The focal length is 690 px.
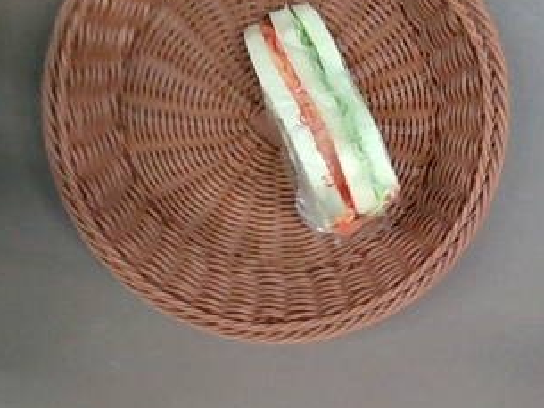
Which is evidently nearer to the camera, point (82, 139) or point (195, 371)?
point (82, 139)

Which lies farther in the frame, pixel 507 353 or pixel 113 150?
pixel 507 353

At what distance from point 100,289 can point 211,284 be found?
3.80 inches

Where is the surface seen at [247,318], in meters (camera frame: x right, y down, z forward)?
(-0.017, 0.080, 0.483)

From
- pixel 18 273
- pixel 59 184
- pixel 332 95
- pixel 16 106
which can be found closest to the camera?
pixel 332 95

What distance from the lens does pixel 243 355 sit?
545 mm

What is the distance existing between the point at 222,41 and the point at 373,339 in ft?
0.814

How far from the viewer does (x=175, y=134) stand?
490 mm

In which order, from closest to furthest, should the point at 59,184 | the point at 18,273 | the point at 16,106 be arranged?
1. the point at 59,184
2. the point at 16,106
3. the point at 18,273

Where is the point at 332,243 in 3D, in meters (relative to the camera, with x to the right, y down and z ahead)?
(0.044, 0.029, 0.500)

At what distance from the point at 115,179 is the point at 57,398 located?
0.204 meters

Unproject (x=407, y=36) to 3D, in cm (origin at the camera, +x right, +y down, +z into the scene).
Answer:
(8.9, -10.9, 45.9)

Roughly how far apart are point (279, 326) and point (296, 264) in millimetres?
53

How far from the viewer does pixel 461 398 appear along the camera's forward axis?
0.541 m

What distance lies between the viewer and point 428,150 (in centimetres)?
47.9

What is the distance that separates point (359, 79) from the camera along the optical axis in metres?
0.463

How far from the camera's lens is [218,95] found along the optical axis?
1.571 feet

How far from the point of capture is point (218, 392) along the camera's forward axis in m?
0.555

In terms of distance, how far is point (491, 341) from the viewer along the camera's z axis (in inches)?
20.69

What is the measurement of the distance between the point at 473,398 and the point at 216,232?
24.6cm

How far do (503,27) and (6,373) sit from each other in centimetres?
46.2

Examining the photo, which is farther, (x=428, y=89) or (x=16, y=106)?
(x=16, y=106)

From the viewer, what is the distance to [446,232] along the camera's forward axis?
0.452 metres
